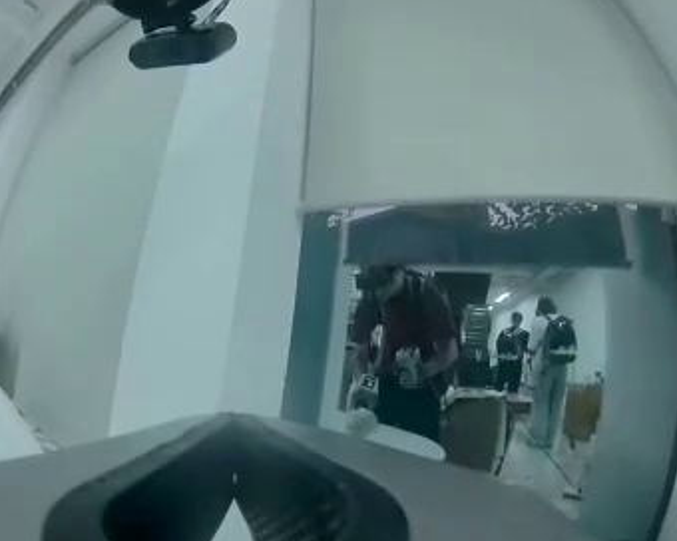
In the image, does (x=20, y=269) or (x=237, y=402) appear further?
(x=20, y=269)

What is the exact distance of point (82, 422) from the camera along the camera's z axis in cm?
53.9

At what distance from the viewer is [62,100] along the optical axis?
1.143 metres

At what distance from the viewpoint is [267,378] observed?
449 mm

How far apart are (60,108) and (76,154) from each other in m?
0.737

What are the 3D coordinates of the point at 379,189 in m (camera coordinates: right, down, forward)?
(0.071, -0.133, 0.508)

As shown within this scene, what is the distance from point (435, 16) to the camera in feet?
1.877

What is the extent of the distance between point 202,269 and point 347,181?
296 millimetres

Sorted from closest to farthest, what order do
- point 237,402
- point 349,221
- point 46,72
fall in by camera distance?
point 237,402 < point 349,221 < point 46,72

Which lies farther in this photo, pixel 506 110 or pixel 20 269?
pixel 20 269

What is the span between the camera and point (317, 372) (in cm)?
72.7

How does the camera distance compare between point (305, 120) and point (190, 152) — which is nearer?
point (190, 152)

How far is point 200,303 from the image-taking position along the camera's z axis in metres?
0.361

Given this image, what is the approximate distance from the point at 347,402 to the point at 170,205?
589 mm

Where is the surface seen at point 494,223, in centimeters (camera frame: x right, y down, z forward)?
(30.9, -8.8, 59.2)

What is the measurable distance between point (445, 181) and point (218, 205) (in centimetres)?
35.5

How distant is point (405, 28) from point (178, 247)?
67.2 centimetres

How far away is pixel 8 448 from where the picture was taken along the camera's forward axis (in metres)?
0.299

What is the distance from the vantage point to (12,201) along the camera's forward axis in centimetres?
100.8

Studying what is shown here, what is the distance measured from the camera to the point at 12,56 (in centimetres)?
117.8

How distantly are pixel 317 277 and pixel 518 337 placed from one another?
45.9 centimetres

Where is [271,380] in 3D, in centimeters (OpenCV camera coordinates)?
(-10.1, 18.0, 46.3)

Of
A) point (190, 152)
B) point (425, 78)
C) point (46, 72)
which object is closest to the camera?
point (190, 152)
